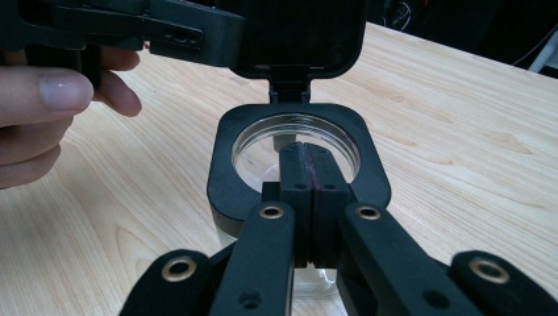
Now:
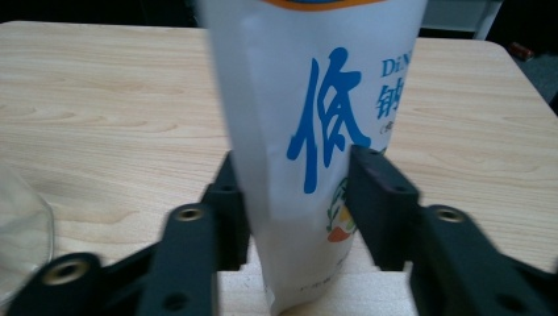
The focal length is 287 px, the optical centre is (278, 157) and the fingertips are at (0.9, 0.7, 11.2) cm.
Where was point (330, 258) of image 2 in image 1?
out of view
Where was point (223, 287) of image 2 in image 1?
out of view
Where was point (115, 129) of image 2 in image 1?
[382, 139]
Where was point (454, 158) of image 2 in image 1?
out of view
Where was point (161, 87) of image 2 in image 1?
[424, 107]
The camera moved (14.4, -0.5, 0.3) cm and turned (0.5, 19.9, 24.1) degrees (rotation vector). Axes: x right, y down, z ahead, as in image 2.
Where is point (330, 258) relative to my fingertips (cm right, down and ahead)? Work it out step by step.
Match in image 1: out of view, so can't triangulate
Depth ≈ 13.6 cm
Right of the camera = (x - centre x) * depth / focal length = (330 - 278) * 13.6 / 287 = 2.5 cm
Down from the camera = (y - centre y) * depth / focal length = (258 - 157) * 13.6 / 287 = 4.8 cm
Offset = (right, down, depth) - fingertips = (2.5, 4.8, 13.6) - (0.9, 0.7, 11.2) = (1.6, 4.1, 2.4) cm
Between the fingers? no
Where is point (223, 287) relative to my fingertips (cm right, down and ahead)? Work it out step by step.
Match in image 1: out of view, so can't triangulate
Depth ≈ 16.1 cm
Right of the camera = (x - centre x) * depth / focal length = (223 - 278) * 16.1 / 287 = -3.1 cm
Down from the camera = (y - centre y) * depth / focal length = (287 - 157) * 16.1 / 287 = 7.3 cm
Offset = (right, down, depth) - fingertips = (-3.1, 7.3, 16.1) - (0.9, 0.7, 11.2) = (-4.0, 6.6, 4.9) cm
Between the fingers? no
